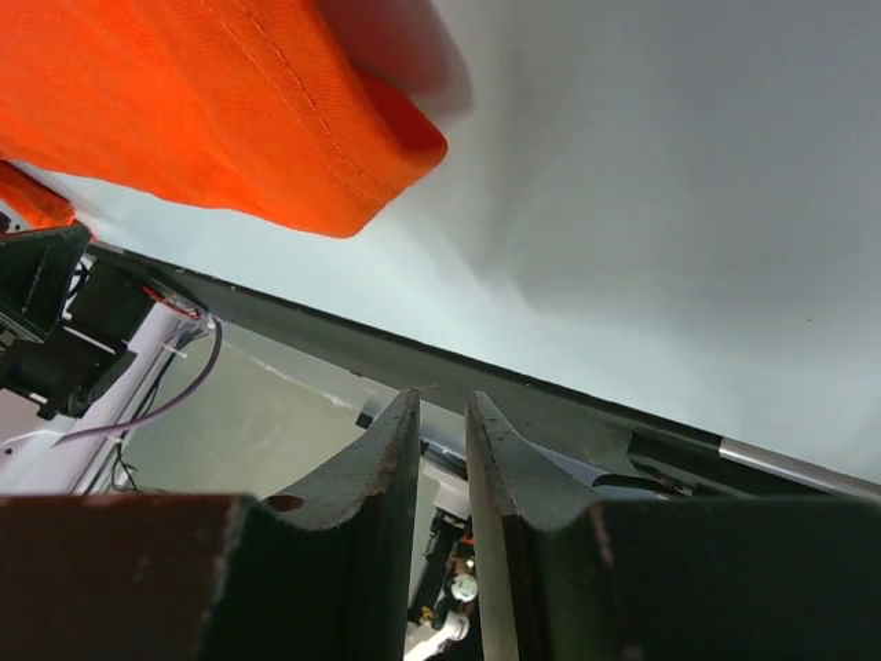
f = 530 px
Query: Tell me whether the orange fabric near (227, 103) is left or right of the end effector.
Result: Left.
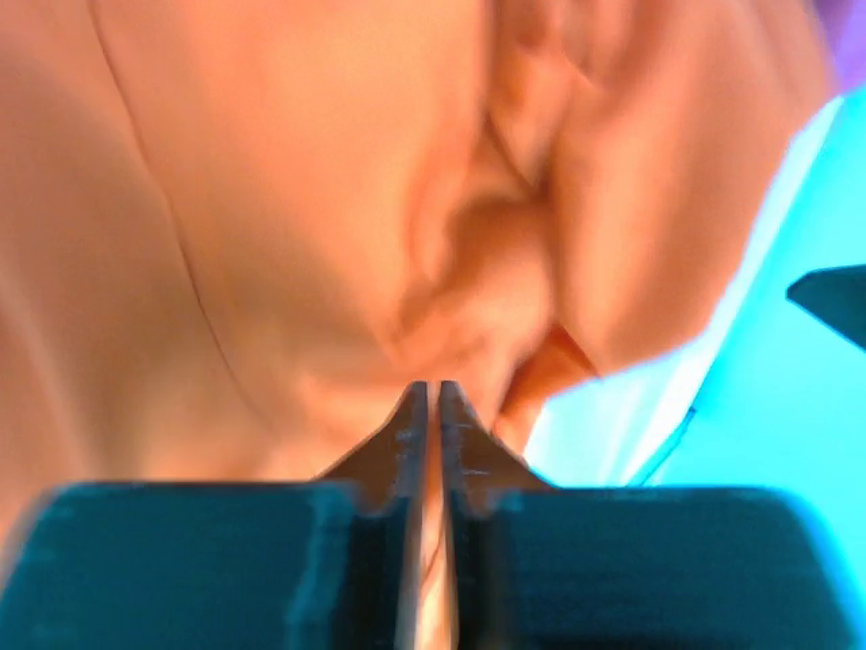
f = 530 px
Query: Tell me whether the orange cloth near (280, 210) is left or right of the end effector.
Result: Left.
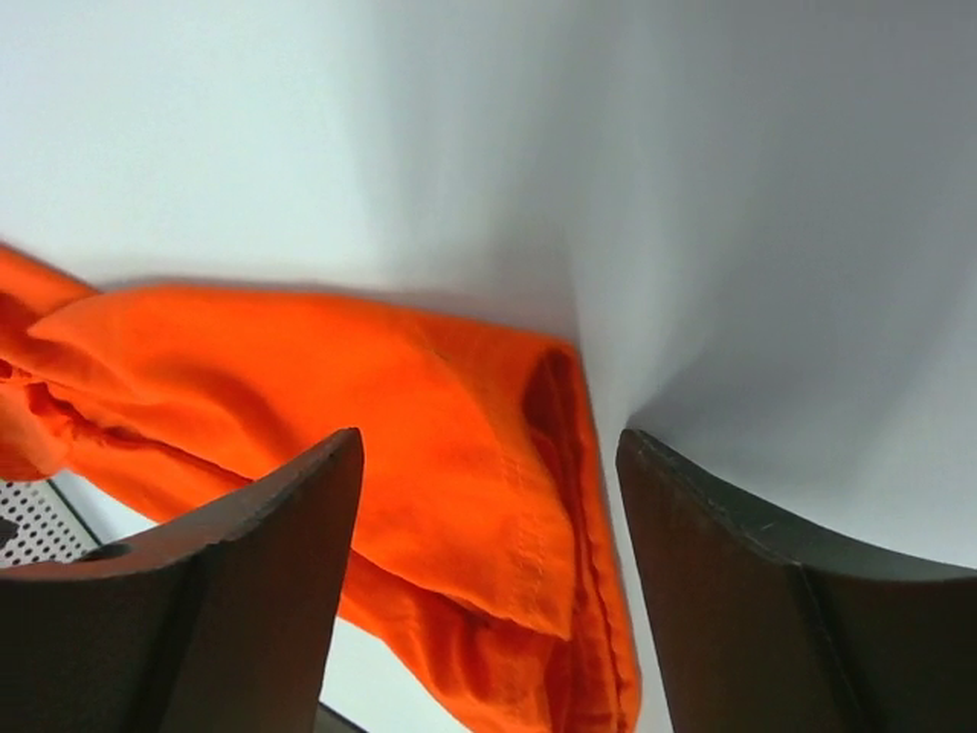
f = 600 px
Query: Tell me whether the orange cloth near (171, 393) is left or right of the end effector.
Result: Left.
